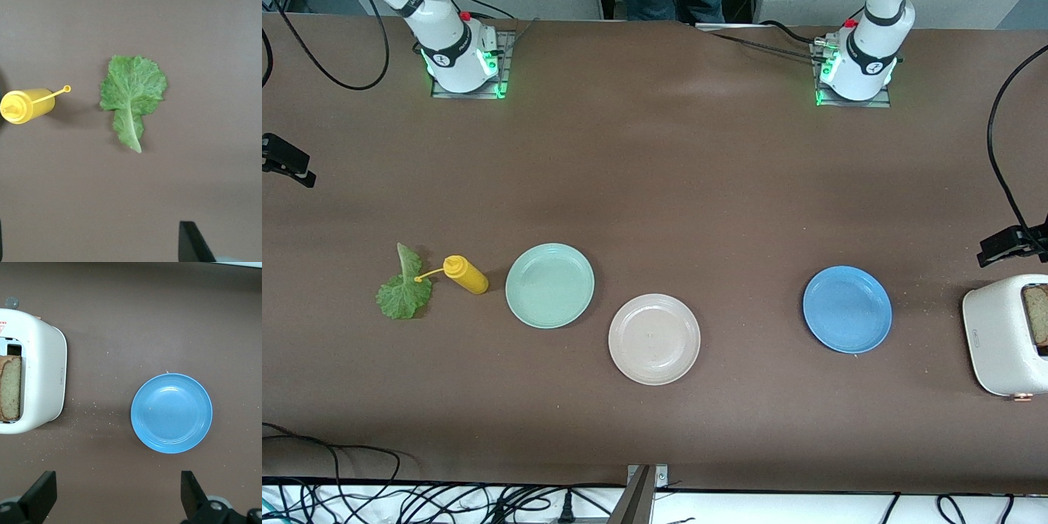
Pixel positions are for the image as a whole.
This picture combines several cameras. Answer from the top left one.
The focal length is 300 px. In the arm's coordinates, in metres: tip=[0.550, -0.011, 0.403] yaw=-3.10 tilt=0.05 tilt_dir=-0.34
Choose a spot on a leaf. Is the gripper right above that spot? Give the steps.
Leaf: at (132, 90)
Spot straight below the gripper: (114, 130)
Gap right in the image ≈ 0.033 m
Gap up in the image ≈ 0.071 m
Image right, in the arm's axes = (cos(yaw), sin(yaw)) = (cos(-3.10), sin(-3.10)) = (-0.999, -0.042)
Image up, in the arm's axes = (-sin(yaw), cos(yaw)) = (0.042, -0.999)
Move = gap right × image right + gap up × image up = 0.033 × (-0.999, -0.042) + 0.071 × (0.042, -0.999) = (-0.030, -0.072) m
New position = tip + move = (0.550, -0.011) + (-0.030, -0.072) = (0.520, -0.083) m
Length of the move = √((-0.030)² + (-0.072)²) = 0.078 m
Lined up (within 0.02 m)? 0.078 ≥ 0.02, so no
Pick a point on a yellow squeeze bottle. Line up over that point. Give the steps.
Yellow squeeze bottle: at (26, 105)
Spot straight below the gripper: (114, 130)
Gap right in the image ≈ -0.116 m
Gap up in the image ≈ 0.053 m
Image right, in the arm's axes = (cos(yaw), sin(yaw)) = (cos(-3.10), sin(-3.10)) = (-0.999, -0.042)
Image up, in the arm's axes = (-sin(yaw), cos(yaw)) = (0.042, -0.999)
Move = gap right × image right + gap up × image up = -0.116 × (-0.999, -0.042) + 0.053 × (0.042, -0.999) = (0.118, -0.048) m
New position = tip + move = (0.550, -0.011) + (0.118, -0.048) = (0.668, -0.059) m
Length of the move = √(0.118² + (-0.048)²) = 0.127 m
Lined up before moving (within 0.02 m)? 0.127 ≥ 0.02, so no
